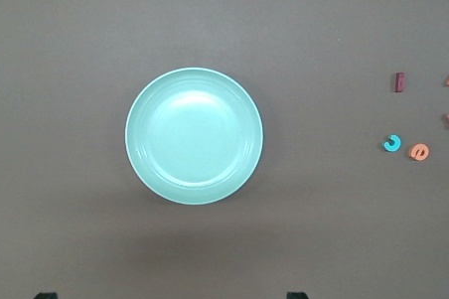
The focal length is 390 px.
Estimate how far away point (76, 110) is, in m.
0.571
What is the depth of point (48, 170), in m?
0.583
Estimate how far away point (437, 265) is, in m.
0.606
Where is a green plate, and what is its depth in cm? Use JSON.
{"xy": [193, 123], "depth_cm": 57.0}
